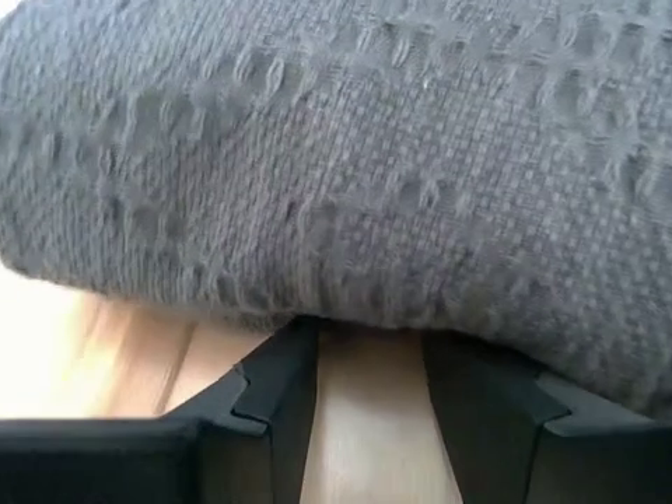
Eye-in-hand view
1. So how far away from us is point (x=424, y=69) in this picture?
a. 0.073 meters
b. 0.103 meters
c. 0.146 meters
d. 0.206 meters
a
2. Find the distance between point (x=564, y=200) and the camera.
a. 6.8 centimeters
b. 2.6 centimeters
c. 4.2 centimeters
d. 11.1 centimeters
a
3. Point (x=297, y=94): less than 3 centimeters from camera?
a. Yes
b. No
b
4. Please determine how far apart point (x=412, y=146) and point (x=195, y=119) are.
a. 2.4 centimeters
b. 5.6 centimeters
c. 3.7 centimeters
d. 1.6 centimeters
c
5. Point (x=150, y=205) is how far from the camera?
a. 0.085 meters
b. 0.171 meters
a
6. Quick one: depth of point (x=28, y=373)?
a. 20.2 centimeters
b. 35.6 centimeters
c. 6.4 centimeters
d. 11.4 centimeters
d
